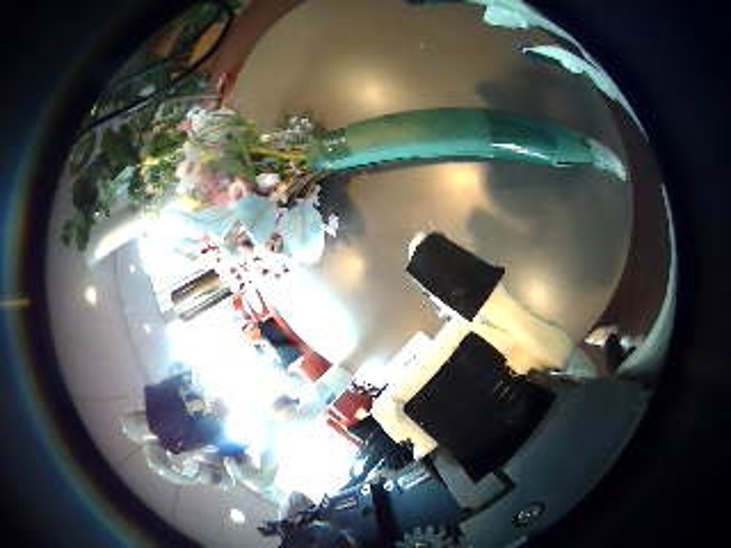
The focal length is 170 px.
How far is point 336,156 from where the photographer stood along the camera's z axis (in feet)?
0.376

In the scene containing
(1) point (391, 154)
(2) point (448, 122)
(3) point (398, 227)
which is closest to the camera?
(2) point (448, 122)

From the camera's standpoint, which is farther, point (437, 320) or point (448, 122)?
point (437, 320)

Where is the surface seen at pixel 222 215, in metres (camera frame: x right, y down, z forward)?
(-0.119, -0.047, 0.120)

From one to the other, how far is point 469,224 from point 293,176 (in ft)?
0.527

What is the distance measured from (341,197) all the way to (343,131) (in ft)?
0.348

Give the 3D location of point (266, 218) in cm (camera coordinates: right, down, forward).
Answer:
(-8.5, -4.7, 14.0)

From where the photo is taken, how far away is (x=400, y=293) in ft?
0.715

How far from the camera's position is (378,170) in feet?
0.536

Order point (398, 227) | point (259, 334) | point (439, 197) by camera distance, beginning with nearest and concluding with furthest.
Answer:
point (439, 197) < point (398, 227) < point (259, 334)

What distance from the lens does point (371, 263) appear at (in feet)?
0.742

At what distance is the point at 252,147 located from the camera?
11.8cm

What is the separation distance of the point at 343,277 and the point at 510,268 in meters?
0.221

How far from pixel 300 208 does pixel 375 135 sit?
4.70 inches

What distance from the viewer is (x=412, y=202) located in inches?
6.23

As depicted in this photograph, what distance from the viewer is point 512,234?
0.113m

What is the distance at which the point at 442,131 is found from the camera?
82 mm

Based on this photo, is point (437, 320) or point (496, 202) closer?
point (496, 202)

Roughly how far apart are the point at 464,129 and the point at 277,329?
1372 millimetres

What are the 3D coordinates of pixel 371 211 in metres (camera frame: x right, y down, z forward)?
(0.013, -0.067, 0.191)

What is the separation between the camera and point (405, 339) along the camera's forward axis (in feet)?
0.824

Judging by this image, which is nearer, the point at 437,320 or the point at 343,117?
the point at 343,117

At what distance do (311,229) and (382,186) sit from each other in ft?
0.310
